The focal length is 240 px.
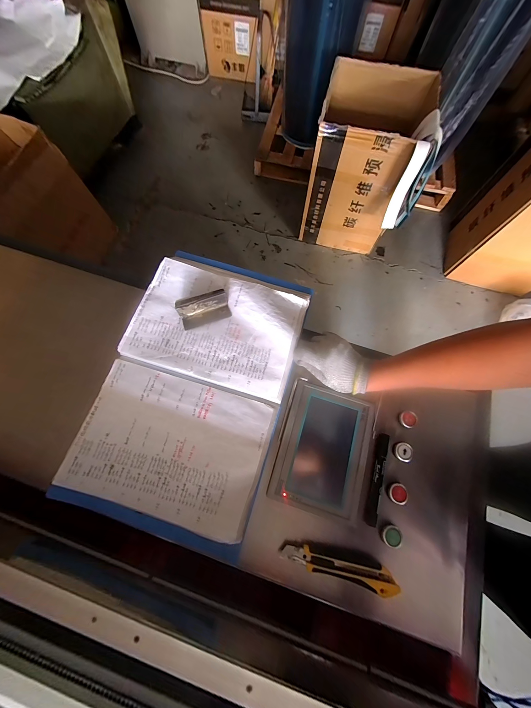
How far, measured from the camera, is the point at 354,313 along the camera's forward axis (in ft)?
4.134

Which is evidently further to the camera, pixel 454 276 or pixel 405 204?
pixel 454 276

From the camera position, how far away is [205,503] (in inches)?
14.40

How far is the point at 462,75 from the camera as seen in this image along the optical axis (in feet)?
3.247

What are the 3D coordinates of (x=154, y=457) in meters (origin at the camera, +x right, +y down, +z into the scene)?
(-0.177, 0.165, 0.386)

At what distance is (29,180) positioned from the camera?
3.129 feet

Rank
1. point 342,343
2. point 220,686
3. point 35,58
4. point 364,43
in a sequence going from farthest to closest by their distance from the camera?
1. point 364,43
2. point 35,58
3. point 342,343
4. point 220,686

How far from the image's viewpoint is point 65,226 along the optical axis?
1.163m

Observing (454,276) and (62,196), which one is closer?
(62,196)

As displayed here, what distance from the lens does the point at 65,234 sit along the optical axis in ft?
3.872

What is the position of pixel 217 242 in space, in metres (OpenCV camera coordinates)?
(-0.263, -0.609, 1.326)

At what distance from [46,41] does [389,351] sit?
6.898ft

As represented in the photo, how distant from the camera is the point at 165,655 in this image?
0.242m

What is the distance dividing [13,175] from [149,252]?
510 millimetres

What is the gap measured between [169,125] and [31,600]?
6.951ft

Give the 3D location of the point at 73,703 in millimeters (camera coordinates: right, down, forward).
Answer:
(-172, 313, 217)

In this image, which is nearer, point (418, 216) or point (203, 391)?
point (203, 391)

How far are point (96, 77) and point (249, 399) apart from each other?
6.139ft

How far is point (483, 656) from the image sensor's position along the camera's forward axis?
2.615 feet

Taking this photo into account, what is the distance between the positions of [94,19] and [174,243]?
0.970 meters

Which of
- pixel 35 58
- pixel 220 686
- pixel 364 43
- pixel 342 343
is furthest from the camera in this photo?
pixel 364 43

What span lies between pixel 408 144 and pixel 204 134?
1339 mm

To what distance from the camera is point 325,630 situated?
1.062 ft
